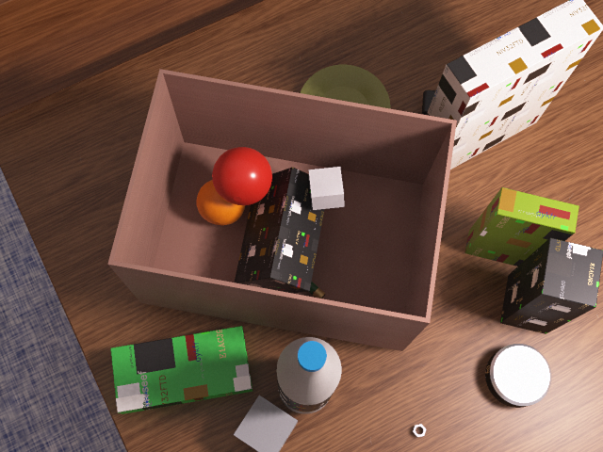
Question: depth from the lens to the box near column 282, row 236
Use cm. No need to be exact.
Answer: 104

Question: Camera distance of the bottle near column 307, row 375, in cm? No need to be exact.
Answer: 85

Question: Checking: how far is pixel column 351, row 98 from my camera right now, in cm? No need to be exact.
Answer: 122

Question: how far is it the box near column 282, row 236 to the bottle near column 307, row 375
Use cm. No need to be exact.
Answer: 25

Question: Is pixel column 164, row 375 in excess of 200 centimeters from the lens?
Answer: no

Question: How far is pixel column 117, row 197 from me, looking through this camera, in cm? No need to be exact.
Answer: 117

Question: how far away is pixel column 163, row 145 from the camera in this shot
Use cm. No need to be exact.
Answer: 106

